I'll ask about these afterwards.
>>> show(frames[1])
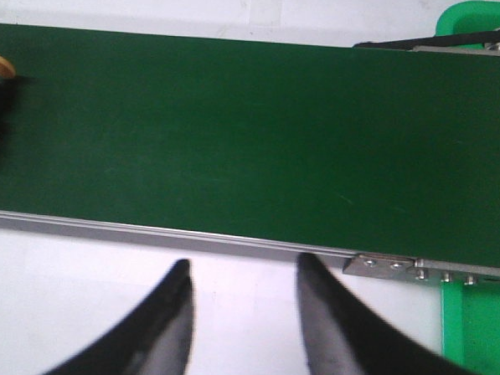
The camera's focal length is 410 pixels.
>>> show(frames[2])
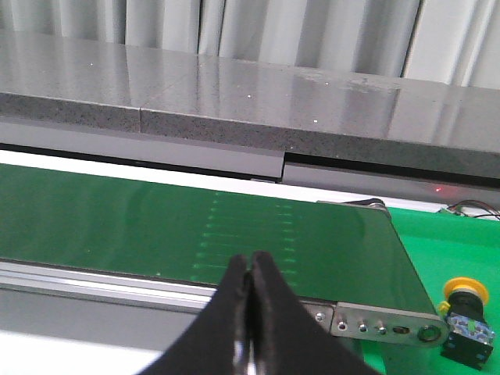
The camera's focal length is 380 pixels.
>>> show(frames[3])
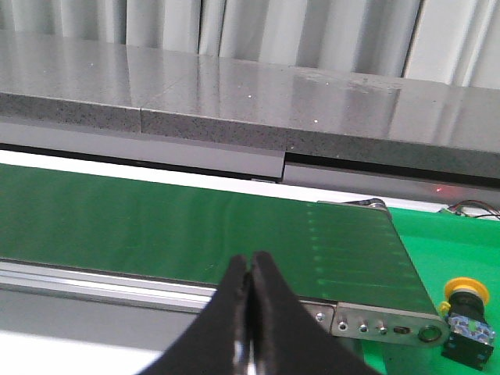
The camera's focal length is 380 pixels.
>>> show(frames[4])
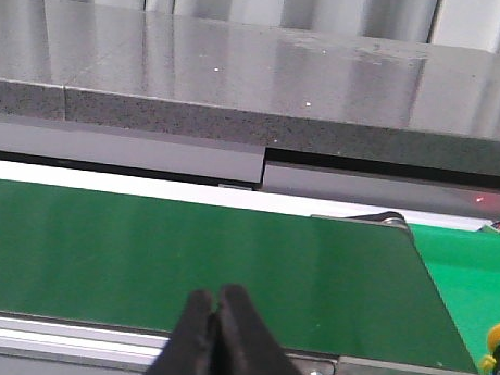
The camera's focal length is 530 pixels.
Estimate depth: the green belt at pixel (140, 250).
approx. 34.5 centimeters
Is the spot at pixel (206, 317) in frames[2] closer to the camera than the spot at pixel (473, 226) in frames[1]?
yep
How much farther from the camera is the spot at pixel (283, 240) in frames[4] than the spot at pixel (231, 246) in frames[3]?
5.4 centimeters
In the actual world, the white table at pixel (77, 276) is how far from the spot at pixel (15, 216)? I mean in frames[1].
approx. 7.4 centimeters
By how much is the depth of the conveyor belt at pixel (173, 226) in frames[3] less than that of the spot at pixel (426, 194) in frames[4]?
27.6 centimeters
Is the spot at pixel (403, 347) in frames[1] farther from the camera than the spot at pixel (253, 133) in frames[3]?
nope
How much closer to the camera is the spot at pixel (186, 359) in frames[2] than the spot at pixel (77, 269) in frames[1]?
26.1 centimeters
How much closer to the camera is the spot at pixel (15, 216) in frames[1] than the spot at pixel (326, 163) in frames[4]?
34.1 centimeters
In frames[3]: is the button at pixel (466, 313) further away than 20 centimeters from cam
yep
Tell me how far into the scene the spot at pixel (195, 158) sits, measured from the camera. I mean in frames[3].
approx. 60.6 centimeters
